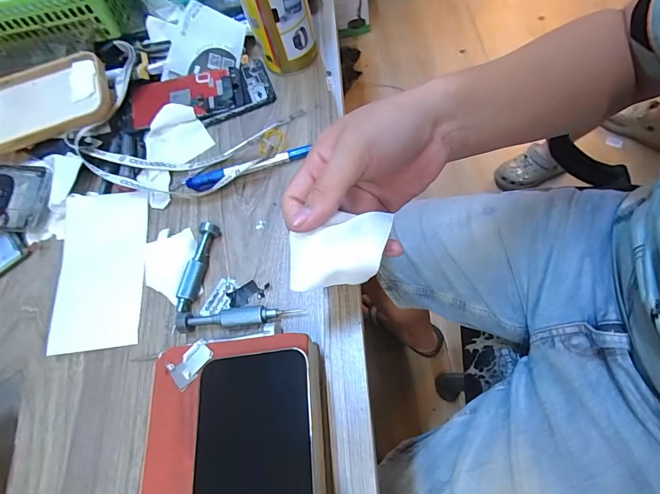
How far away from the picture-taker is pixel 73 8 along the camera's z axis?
19.05 inches

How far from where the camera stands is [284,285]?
344mm

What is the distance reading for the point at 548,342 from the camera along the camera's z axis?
414 millimetres

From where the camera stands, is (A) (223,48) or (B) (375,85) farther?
(B) (375,85)

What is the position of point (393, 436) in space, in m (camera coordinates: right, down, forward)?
(0.152, 0.449, 0.888)

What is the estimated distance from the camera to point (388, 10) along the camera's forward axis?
1517 millimetres

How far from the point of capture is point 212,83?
45.3 cm

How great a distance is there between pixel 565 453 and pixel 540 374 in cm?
8.2

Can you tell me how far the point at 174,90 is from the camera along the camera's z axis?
0.455 meters

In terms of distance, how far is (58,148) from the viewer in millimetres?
424

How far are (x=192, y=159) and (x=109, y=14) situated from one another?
22.6 centimetres

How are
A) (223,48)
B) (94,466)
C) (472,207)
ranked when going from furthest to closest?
(472,207) → (223,48) → (94,466)

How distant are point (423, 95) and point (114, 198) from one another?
312 mm

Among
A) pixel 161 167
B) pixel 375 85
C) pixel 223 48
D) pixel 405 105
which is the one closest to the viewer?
pixel 405 105

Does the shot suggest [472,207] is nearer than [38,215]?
No

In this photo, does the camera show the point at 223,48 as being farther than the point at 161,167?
Yes

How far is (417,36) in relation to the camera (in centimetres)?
153.5

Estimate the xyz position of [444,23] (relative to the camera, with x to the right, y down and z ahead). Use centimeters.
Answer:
(46.6, -89.9, 158.2)

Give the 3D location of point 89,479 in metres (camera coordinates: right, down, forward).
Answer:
(-0.183, 0.179, 0.306)

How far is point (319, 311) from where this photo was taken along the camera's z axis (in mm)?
328

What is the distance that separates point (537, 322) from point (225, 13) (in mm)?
508

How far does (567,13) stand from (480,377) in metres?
1.705

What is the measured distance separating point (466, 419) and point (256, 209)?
0.348 metres
